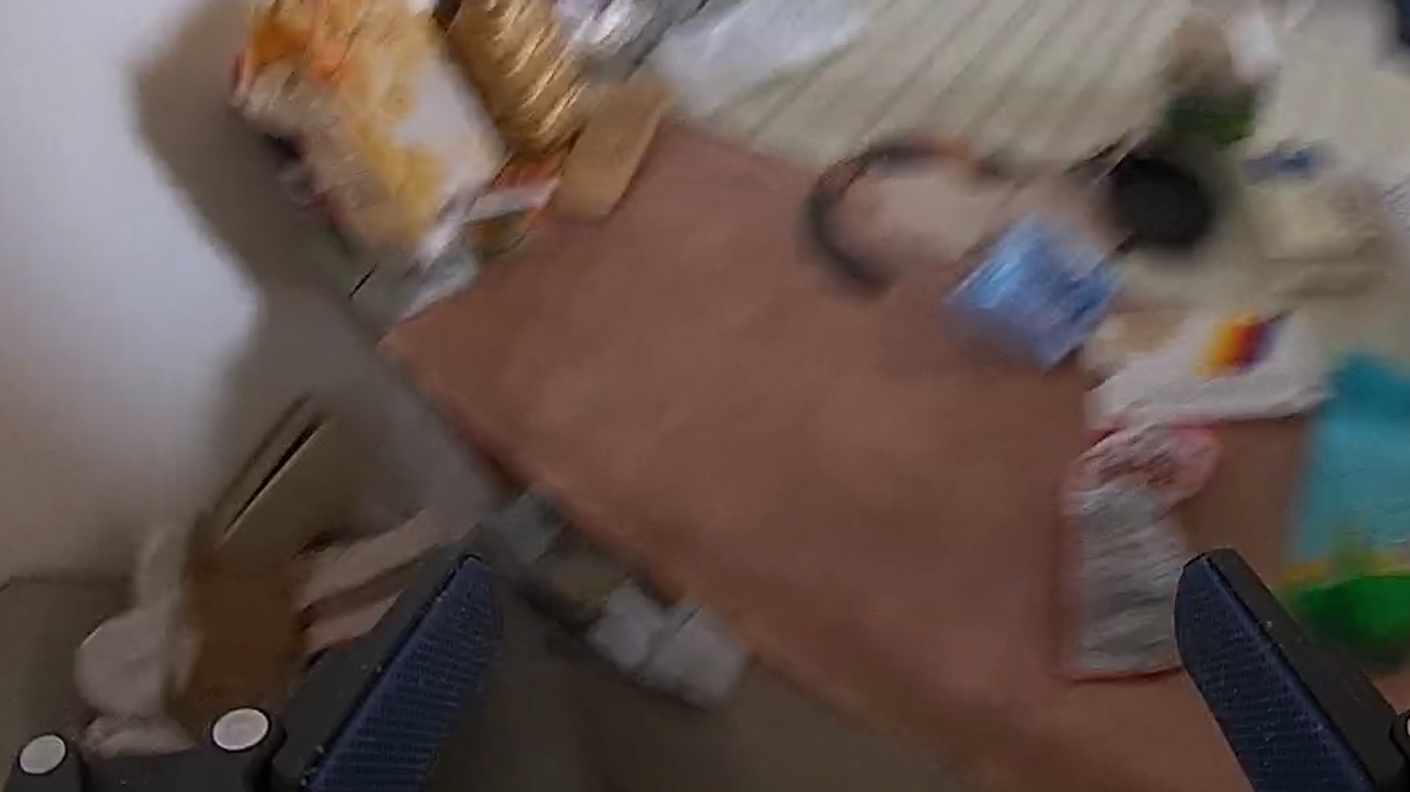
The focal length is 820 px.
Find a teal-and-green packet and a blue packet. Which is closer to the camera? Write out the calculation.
Teal-and-green packet: pixel (1378, 517), depth ~ 36.8 cm
Blue packet: pixel (1029, 287), depth ~ 53.6 cm
Comparison: 36.8 < 53.6
Closer to the camera: teal-and-green packet
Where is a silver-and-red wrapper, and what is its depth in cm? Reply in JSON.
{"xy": [1120, 556], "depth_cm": 41.7}
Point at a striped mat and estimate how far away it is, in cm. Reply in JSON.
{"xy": [960, 32], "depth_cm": 73.3}
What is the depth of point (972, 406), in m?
0.501
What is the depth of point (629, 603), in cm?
110.3
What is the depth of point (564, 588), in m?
1.102
